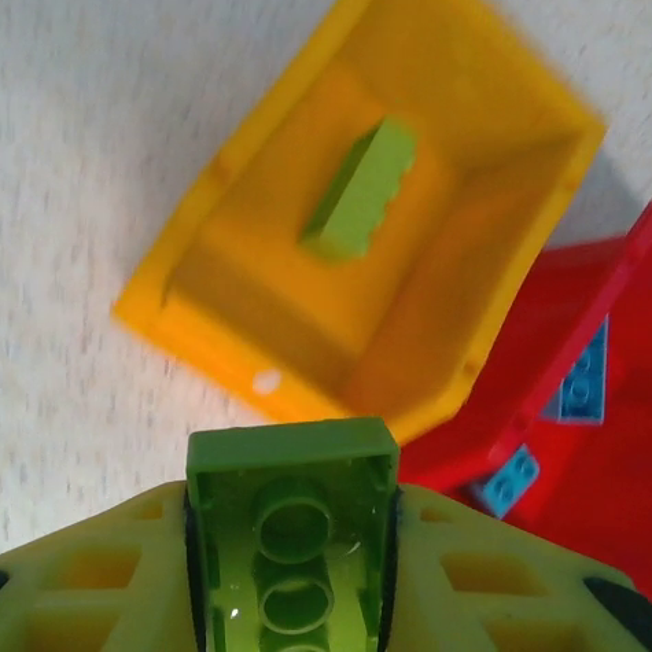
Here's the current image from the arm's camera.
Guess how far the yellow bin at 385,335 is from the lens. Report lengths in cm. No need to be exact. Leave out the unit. 26
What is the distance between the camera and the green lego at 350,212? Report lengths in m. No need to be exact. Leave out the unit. 0.23
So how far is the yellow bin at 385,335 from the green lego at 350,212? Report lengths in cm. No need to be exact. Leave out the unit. 6
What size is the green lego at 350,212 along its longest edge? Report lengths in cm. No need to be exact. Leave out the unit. 7
